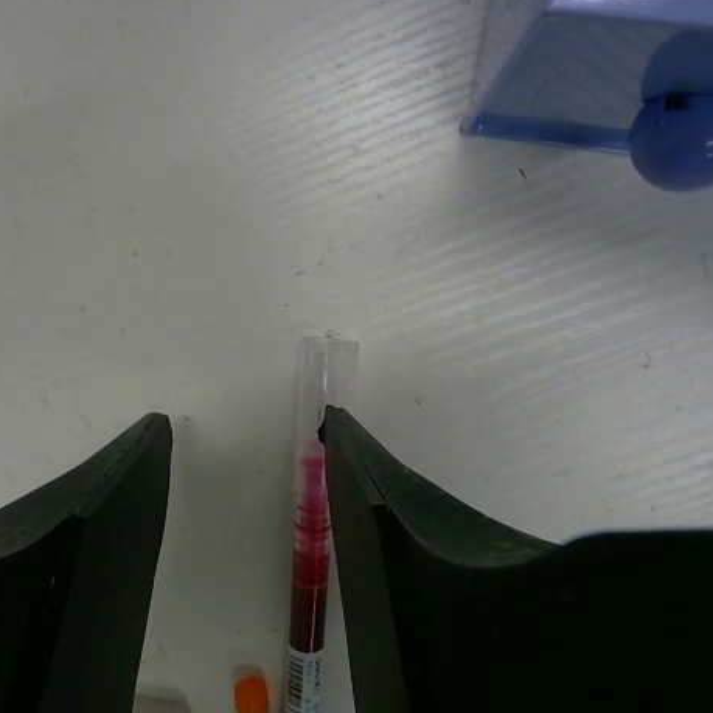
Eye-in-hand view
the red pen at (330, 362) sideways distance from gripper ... 0.8 inches to the right
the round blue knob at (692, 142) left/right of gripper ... right
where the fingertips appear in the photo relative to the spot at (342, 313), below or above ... below
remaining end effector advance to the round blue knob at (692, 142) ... 0.4 inches
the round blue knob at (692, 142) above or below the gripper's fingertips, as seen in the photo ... above
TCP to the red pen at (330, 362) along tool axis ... 0.6 inches
